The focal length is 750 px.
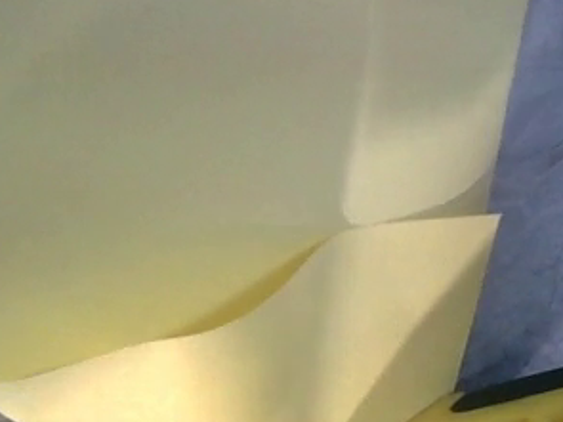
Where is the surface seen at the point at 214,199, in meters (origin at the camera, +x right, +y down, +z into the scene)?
(-0.008, -0.001, 0.098)

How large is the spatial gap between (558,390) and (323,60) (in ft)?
0.244

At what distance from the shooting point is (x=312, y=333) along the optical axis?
0.378ft

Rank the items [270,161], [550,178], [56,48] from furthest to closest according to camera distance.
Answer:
[550,178] > [270,161] > [56,48]

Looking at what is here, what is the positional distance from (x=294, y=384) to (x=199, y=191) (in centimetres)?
3.7

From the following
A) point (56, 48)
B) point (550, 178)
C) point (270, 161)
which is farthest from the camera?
point (550, 178)

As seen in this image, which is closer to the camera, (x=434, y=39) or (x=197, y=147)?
(x=197, y=147)

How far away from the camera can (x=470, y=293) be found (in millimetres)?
139

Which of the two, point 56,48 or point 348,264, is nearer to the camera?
point 56,48

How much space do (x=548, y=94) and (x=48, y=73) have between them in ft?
0.329

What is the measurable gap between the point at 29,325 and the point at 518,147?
9.6cm

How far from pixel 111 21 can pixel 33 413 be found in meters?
0.045

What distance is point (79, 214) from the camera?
8.7 cm

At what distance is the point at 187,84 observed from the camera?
9.1 cm

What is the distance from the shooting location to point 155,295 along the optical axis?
3.79 inches

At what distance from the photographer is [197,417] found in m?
0.104

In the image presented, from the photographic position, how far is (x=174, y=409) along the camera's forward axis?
101 millimetres

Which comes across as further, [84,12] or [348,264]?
[348,264]

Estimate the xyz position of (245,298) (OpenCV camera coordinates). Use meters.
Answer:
(-0.005, 0.012, 0.106)

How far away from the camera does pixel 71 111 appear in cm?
8.3

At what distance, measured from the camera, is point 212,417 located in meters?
0.106

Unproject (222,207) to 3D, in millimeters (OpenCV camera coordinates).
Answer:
(-8, -1, 99)

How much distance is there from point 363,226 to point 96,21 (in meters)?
0.054
